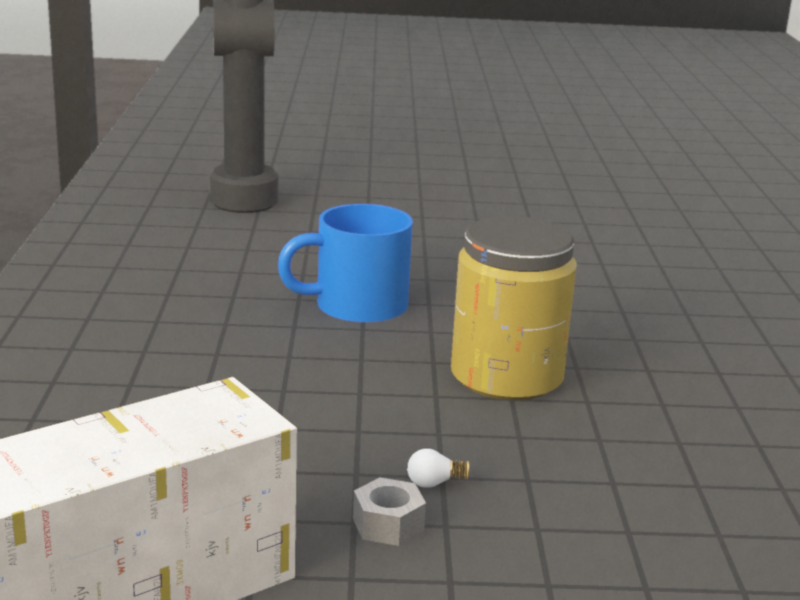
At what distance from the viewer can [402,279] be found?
3.333 feet

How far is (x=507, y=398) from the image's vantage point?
89.4 cm

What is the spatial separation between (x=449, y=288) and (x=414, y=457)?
0.331 metres

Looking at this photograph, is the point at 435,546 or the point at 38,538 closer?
the point at 38,538

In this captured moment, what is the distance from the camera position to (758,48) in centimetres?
214.9

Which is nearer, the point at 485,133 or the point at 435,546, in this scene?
the point at 435,546

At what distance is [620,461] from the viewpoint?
0.824 meters

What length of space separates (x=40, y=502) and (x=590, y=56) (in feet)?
5.271

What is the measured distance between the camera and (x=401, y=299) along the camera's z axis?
3.357 feet

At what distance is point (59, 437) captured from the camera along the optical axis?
2.062ft

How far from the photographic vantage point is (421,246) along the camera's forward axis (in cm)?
117.9

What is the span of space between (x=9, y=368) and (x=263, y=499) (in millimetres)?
338

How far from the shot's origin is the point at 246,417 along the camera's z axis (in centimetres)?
65.7

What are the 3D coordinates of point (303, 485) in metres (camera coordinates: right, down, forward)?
(-0.062, 0.118, 0.778)

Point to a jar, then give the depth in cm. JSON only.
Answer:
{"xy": [513, 307], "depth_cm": 86.2}

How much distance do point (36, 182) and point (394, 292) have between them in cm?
289.1

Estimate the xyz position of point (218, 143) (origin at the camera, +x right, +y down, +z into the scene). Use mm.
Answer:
(-218, -188, 1465)

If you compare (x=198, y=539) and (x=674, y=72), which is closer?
(x=198, y=539)

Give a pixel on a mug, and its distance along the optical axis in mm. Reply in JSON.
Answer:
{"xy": [357, 262], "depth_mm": 991}
